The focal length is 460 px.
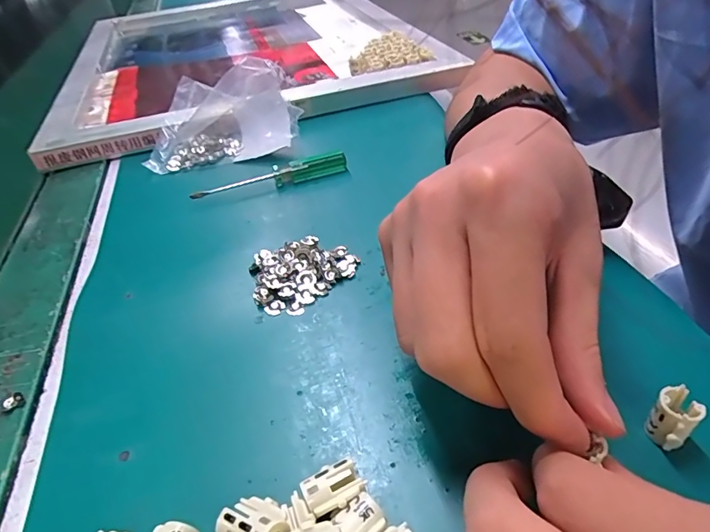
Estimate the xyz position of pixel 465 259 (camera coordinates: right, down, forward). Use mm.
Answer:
(37, -2, 151)

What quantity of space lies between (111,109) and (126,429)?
1.263 ft

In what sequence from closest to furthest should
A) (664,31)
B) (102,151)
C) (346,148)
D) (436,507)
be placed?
(436,507)
(664,31)
(102,151)
(346,148)

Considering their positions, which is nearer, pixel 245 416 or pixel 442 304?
pixel 442 304

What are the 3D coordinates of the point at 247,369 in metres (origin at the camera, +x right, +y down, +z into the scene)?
(-0.053, 0.051, 0.225)

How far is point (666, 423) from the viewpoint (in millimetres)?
169

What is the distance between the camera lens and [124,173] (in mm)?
389

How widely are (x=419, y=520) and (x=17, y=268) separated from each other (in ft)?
0.944

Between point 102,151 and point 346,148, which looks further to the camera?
point 346,148

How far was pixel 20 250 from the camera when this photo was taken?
1.012ft

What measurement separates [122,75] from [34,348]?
0.413 metres

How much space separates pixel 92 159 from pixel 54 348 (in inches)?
8.52

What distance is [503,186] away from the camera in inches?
5.61

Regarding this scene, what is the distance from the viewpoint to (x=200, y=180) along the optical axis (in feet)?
1.237

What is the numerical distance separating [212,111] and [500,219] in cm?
32.3

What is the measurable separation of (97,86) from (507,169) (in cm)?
53.1

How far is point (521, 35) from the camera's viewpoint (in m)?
0.348

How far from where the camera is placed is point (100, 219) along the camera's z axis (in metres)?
0.332

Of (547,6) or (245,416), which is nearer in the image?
(245,416)

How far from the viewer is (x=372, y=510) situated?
159 mm

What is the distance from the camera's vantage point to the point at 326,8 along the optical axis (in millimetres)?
738

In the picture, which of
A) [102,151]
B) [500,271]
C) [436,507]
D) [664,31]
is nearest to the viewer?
[500,271]

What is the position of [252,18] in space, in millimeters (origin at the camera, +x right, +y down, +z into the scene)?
(-168, -405, 750)
